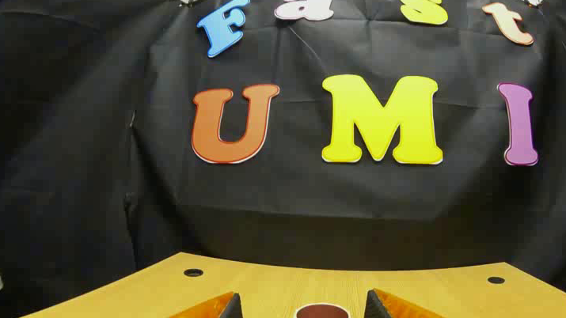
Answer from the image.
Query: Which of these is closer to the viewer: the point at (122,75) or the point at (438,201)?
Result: the point at (438,201)
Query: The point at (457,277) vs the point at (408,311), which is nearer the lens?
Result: the point at (408,311)
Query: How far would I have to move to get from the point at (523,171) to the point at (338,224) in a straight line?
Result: 62.3 centimeters
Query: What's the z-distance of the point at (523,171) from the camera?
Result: 51.2 centimeters
